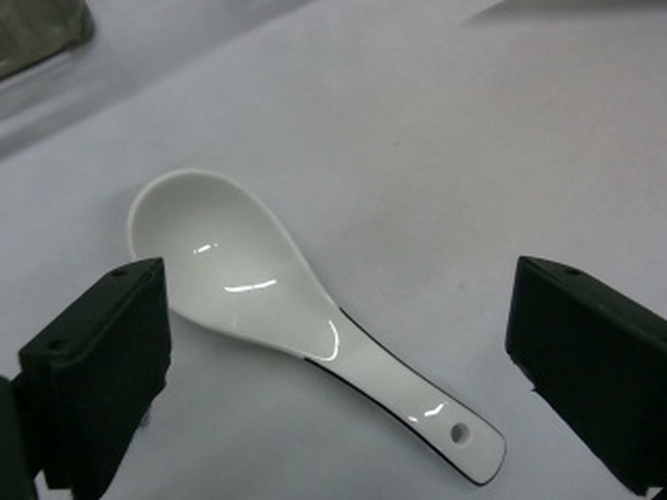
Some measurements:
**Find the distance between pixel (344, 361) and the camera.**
It's about 0.143 metres away.

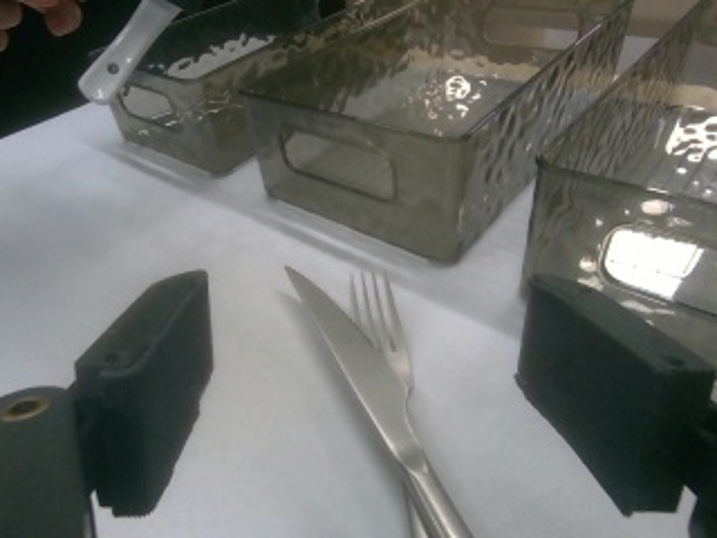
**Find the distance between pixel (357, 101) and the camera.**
It's about 0.392 metres away.

